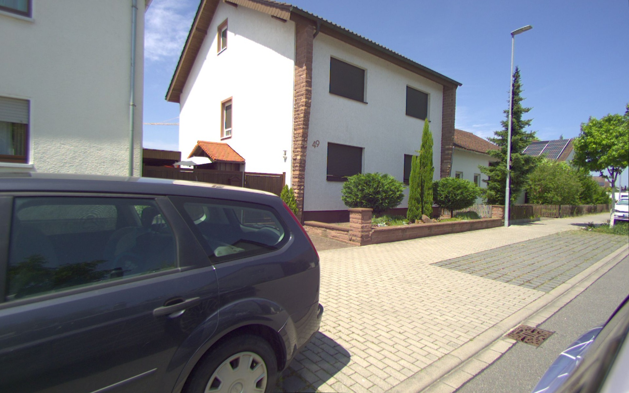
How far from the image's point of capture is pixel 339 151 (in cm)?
1195

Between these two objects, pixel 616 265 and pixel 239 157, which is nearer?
pixel 616 265

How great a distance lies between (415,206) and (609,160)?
881 centimetres

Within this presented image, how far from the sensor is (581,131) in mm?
14362

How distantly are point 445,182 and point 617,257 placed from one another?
19.1 ft

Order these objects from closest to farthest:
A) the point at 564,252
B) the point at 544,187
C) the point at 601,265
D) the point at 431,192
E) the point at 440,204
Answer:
1. the point at 601,265
2. the point at 564,252
3. the point at 431,192
4. the point at 440,204
5. the point at 544,187

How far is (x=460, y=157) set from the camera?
17402 mm

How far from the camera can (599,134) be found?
13.5m

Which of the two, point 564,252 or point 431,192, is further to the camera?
point 431,192

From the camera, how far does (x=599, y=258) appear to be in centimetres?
761

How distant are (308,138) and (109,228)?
8.54 metres

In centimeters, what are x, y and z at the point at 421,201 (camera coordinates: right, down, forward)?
(414, 33, 1209)

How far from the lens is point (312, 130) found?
430 inches

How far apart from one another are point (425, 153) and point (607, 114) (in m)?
9.19

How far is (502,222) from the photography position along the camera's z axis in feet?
45.3

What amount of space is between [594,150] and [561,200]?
9.42m

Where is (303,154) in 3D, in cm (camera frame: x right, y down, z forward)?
(-20, -118, 1028)

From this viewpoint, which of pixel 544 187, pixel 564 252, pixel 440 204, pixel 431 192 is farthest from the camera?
pixel 544 187

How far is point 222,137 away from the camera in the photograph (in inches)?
574

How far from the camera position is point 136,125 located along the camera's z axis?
25.3 feet

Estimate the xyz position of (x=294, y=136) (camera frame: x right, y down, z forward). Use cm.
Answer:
(-52, -176, 1046)

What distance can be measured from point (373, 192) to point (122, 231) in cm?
783

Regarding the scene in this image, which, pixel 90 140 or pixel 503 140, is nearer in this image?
pixel 90 140
